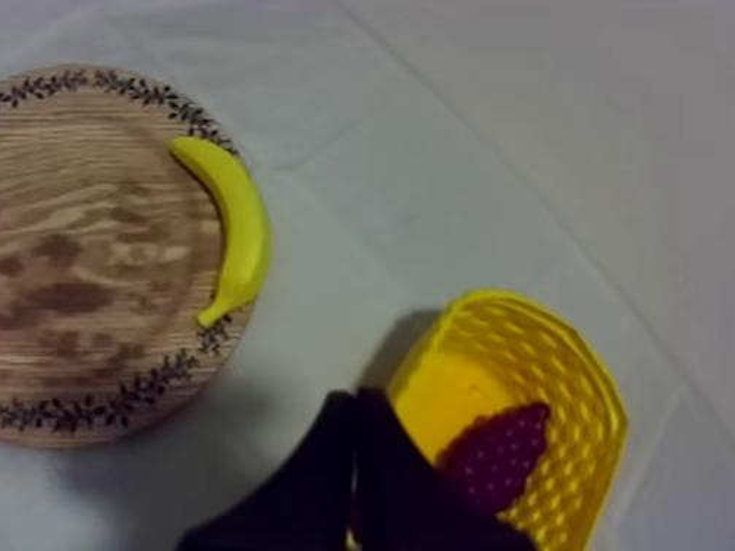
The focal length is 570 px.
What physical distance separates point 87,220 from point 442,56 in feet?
1.206

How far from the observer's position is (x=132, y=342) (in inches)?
14.49

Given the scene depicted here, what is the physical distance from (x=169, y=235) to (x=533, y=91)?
356 millimetres

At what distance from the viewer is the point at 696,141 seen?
44.5 centimetres

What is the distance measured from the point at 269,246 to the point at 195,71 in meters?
0.191

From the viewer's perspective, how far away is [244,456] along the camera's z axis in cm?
37.4

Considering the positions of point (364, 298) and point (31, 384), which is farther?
point (364, 298)

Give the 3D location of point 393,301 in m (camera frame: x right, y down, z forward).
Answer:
(0.021, 0.021, 0.460)

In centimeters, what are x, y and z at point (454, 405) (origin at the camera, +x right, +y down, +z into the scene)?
(6.9, 10.4, 44.5)

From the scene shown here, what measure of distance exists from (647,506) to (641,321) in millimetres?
198

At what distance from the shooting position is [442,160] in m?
0.531

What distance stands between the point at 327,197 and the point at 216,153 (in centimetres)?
10.7

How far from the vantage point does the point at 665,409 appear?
1.764ft

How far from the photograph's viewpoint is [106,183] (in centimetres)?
40.0

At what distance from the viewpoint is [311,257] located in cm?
44.6

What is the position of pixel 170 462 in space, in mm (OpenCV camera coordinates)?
(-132, 125, 353)

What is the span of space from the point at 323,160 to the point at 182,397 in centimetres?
23.3

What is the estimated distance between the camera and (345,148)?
493 millimetres

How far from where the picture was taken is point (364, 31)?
55.4 centimetres

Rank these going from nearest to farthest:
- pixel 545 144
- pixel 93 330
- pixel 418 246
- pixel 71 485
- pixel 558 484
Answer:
pixel 71 485 → pixel 93 330 → pixel 558 484 → pixel 418 246 → pixel 545 144

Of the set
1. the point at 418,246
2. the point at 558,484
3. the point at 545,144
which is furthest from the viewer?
the point at 545,144

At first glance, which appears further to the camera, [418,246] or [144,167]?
[418,246]
